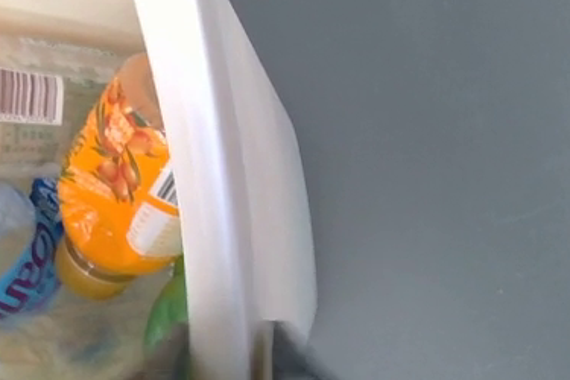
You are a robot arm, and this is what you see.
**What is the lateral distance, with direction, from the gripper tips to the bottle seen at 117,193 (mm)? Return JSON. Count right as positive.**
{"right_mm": -43}

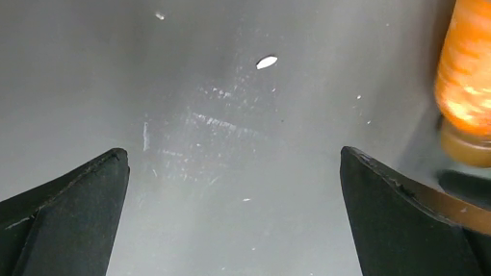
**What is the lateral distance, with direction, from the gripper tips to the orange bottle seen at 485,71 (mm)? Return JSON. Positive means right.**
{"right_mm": 138}

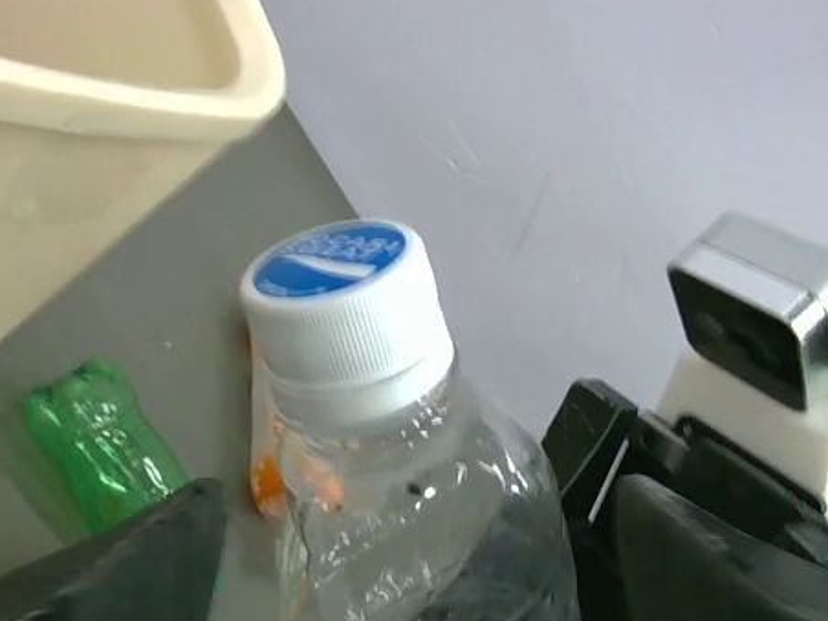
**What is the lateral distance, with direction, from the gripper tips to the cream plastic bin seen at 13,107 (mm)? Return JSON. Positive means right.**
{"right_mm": -104}

